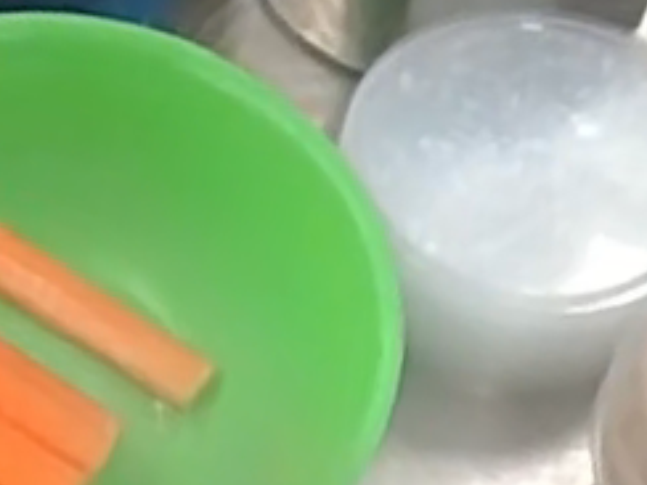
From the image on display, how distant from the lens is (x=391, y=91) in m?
0.545

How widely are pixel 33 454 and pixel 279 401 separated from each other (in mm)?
80

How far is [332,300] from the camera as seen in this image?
19.69 inches

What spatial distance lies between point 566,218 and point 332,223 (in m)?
0.078

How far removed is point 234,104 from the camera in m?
0.505

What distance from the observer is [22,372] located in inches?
19.37

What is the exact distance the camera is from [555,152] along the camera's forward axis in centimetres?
54.1

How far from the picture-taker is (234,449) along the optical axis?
0.504 metres

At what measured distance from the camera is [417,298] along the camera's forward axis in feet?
1.686

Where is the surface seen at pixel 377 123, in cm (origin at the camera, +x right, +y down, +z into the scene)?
(1.7, -3.8, 53.8)

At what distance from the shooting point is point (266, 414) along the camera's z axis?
20.01 inches

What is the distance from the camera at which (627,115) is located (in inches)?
21.60

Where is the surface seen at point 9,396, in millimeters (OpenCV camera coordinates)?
(-95, 47, 486)

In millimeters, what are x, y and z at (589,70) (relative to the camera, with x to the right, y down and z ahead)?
(85, -56, 558)
